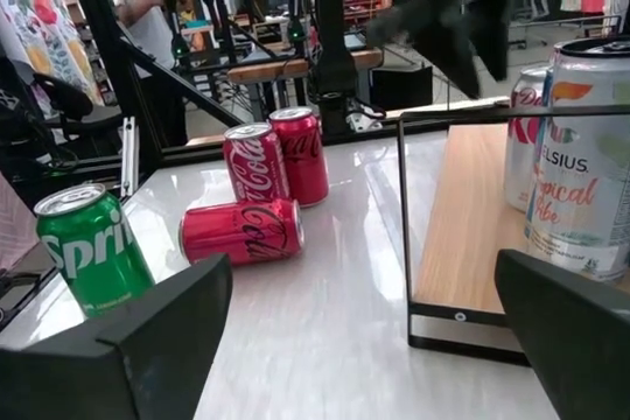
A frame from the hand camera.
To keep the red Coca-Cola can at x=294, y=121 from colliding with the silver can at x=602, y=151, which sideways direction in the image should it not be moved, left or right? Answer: right
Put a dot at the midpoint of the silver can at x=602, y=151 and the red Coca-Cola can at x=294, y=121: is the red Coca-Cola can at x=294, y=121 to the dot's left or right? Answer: left
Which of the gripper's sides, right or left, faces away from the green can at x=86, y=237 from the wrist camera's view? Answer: right
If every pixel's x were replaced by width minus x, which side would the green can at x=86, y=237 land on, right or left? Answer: right
